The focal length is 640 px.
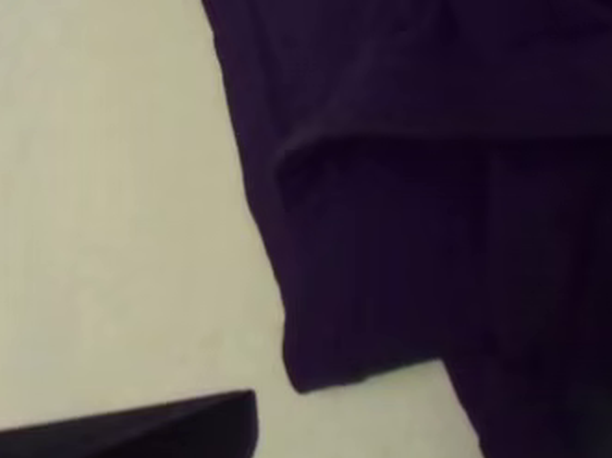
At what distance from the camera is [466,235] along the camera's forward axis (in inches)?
6.41

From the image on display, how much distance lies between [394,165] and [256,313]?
7.2 cm

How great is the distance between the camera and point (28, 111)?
322mm

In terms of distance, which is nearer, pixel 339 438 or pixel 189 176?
pixel 339 438

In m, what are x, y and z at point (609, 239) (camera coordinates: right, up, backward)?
(0.070, -0.002, -0.136)

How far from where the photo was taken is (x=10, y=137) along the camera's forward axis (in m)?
0.330

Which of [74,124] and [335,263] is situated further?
[74,124]

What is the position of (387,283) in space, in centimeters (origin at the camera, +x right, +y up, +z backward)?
(2.3, -1.5, -17.6)

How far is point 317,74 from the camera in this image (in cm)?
20.8

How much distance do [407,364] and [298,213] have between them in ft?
0.188

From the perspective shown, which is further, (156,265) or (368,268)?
(156,265)

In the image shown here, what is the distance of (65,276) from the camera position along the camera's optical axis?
0.916 feet

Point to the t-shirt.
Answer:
(537,198)

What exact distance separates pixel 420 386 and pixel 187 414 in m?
0.104

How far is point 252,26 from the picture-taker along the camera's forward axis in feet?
0.757

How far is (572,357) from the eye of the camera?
0.139m

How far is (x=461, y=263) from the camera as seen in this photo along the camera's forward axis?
0.163m

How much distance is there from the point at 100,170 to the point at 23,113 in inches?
3.62
